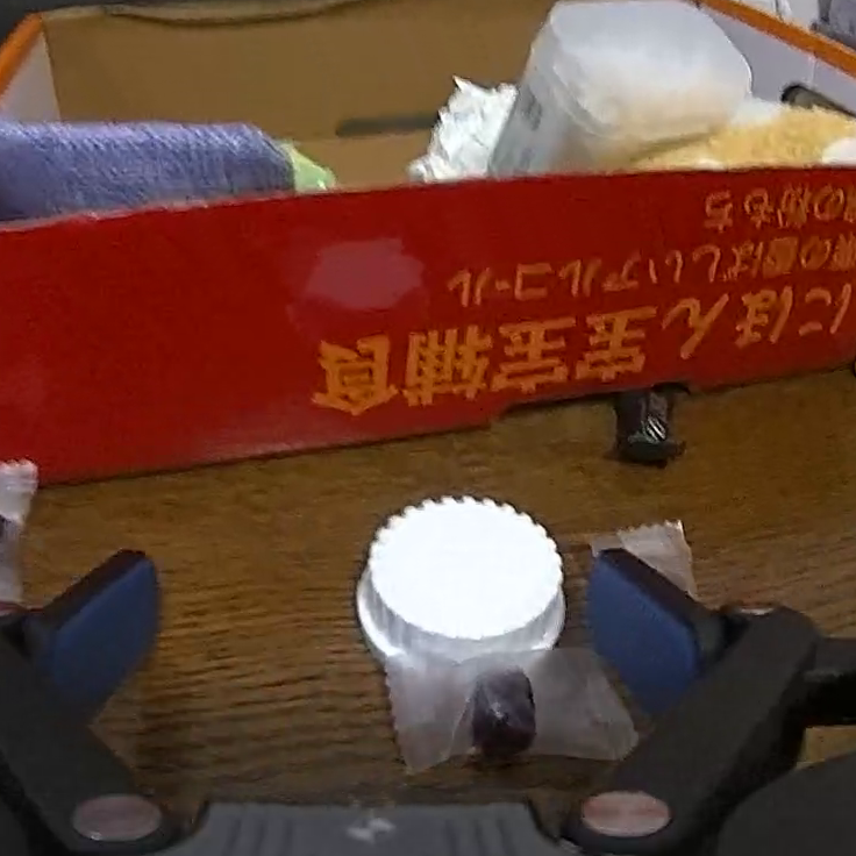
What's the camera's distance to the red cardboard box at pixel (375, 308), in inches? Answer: about 7.4 inches
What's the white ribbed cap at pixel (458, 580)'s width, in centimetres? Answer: about 3.8 centimetres
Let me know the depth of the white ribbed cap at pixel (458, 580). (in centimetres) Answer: about 16.0 centimetres
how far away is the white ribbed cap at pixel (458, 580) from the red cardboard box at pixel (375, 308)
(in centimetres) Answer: about 6.2 centimetres
